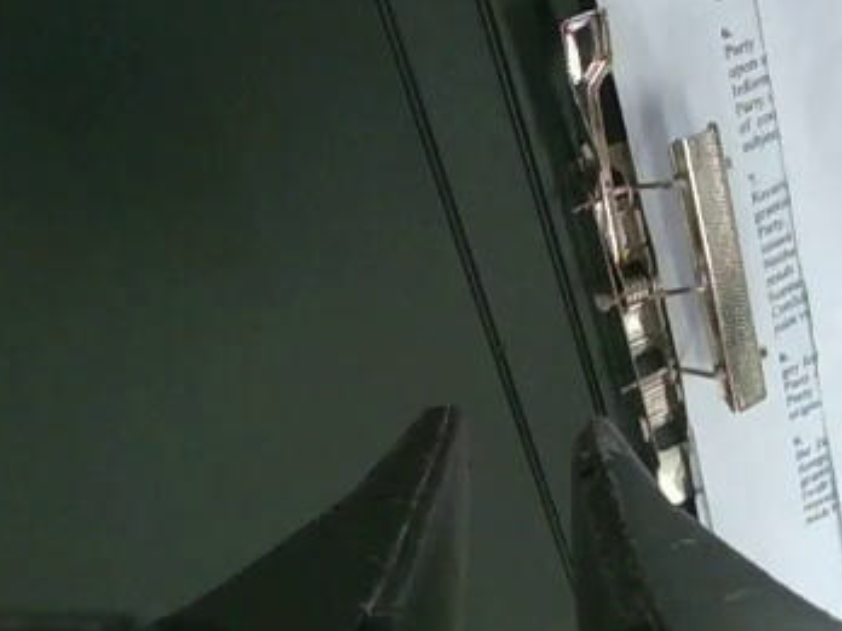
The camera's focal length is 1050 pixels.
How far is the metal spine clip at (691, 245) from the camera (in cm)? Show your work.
Real size ≈ 3.0 cm
Opposite edges: (608, 262), (738, 237)
Size in pixels = √((738 − 608)² + (262 − 237)²) = 132 px
Distance = focal length × real size ÷ size in pixels = 1050 × 3.0 ÷ 132 = 23.9 cm
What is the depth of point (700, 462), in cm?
27.0
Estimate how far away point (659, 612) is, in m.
0.081
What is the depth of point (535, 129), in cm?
22.5
